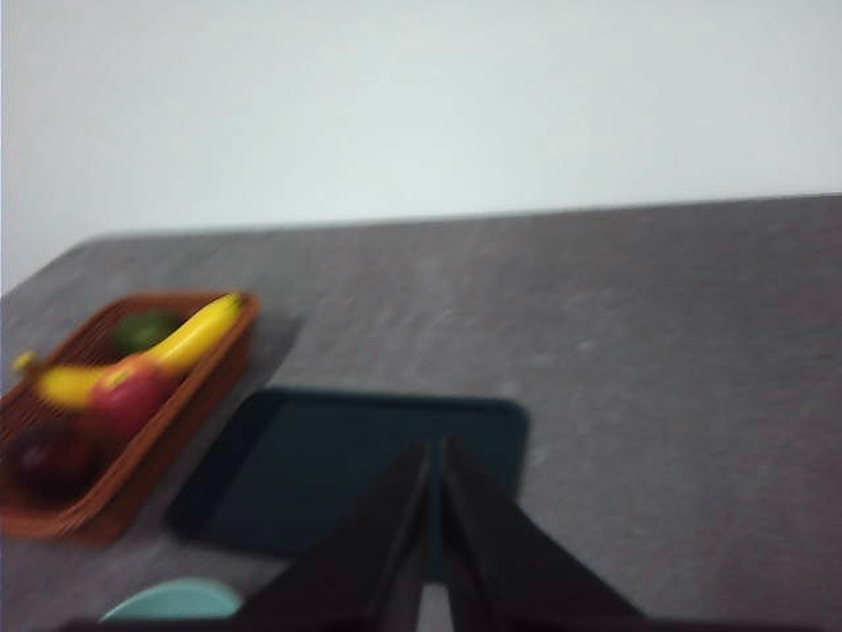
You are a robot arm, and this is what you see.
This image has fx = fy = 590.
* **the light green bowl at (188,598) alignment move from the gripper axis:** left by 15 centimetres / down by 22 centimetres
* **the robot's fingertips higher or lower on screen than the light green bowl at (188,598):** higher
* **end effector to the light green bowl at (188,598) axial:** 17 centimetres
